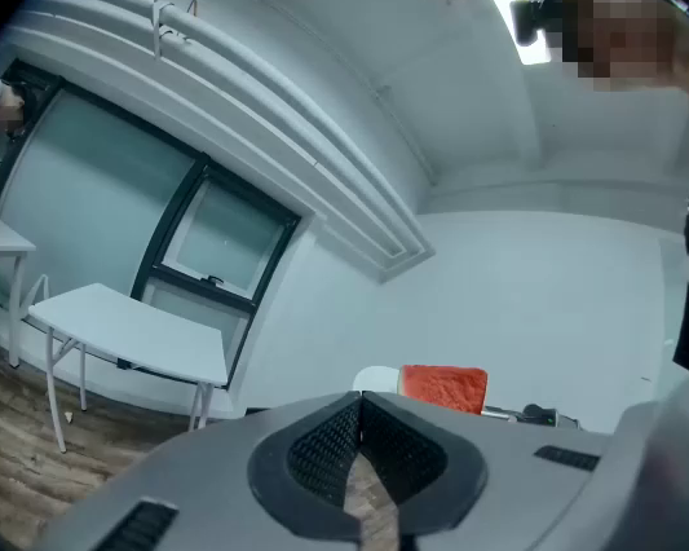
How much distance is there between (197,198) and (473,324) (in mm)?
2154

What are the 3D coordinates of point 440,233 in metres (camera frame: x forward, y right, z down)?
(1.675, 0.878, -0.401)

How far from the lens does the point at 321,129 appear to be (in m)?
0.90

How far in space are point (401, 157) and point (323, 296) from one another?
5.161ft

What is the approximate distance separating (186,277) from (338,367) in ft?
4.77

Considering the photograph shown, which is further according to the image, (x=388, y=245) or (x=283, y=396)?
(x=388, y=245)

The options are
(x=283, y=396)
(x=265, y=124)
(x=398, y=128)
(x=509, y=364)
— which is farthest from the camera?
(x=398, y=128)

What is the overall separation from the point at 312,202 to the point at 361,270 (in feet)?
2.47

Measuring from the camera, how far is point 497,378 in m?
0.90

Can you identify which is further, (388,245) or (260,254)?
(388,245)

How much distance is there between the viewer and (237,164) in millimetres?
1160

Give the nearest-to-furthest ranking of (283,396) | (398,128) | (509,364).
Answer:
1. (509,364)
2. (283,396)
3. (398,128)

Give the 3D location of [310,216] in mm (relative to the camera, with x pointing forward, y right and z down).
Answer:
(1491, -262, -458)

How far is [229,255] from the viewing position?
4.571 feet

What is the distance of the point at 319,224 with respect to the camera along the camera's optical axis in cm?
146.2

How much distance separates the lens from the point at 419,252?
176.3cm

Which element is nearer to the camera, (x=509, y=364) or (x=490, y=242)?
(x=509, y=364)

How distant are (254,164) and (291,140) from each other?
28.6 centimetres

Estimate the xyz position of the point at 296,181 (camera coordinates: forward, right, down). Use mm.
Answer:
(1322, -343, -669)

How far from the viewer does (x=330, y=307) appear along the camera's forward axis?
5.371ft

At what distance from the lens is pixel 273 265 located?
5.046 feet

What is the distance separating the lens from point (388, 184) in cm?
118.3

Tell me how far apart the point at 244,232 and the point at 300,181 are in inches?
22.52
